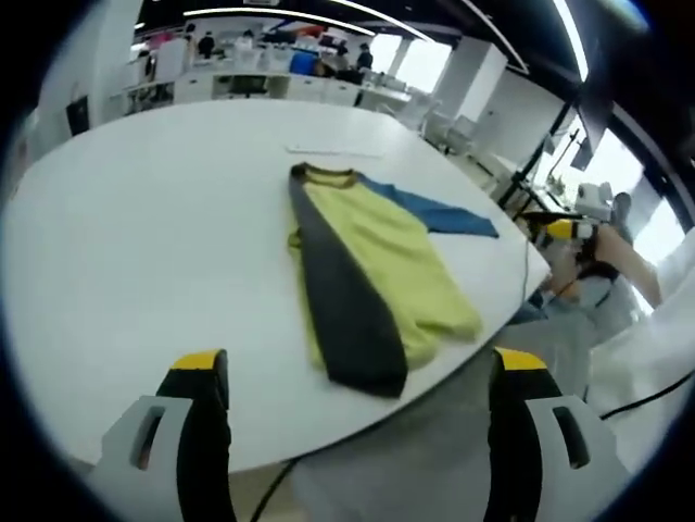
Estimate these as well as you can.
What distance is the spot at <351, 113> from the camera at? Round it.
Looks like 38 in.
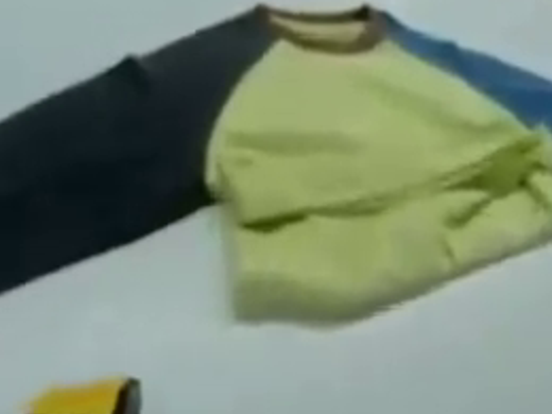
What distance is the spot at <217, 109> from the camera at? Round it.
Looks like 12 in.
